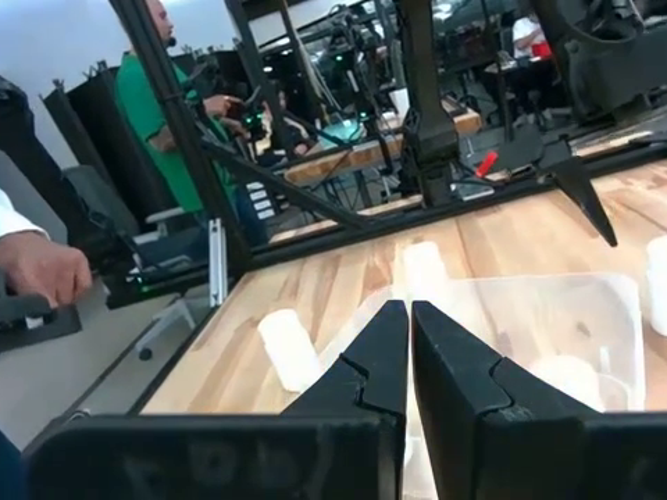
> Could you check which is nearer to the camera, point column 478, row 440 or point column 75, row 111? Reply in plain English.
Going with point column 478, row 440.
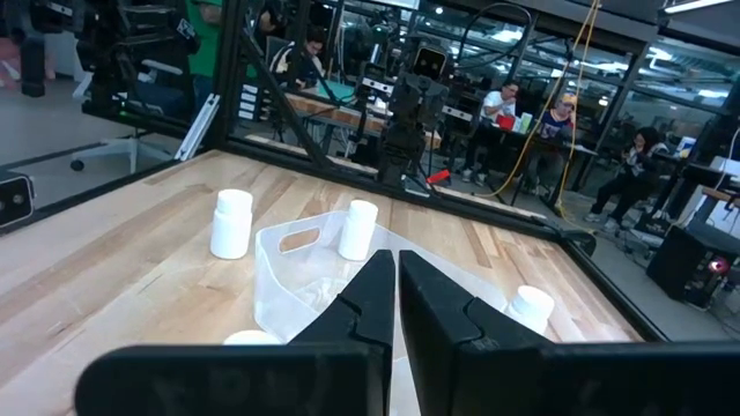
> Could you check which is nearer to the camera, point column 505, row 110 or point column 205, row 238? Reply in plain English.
Going with point column 205, row 238.
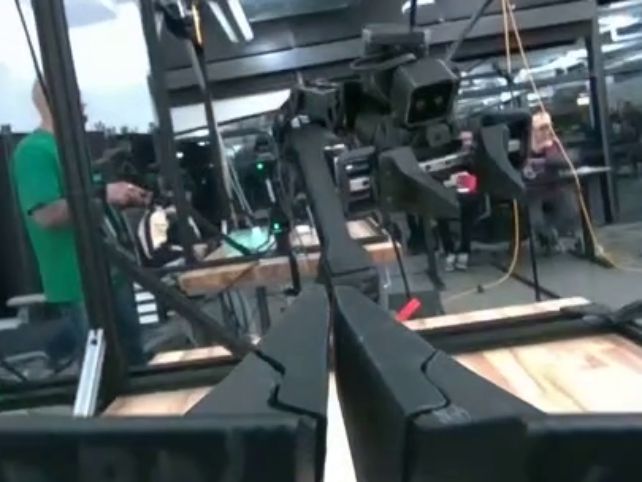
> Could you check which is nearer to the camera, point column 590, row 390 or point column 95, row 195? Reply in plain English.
Going with point column 590, row 390.
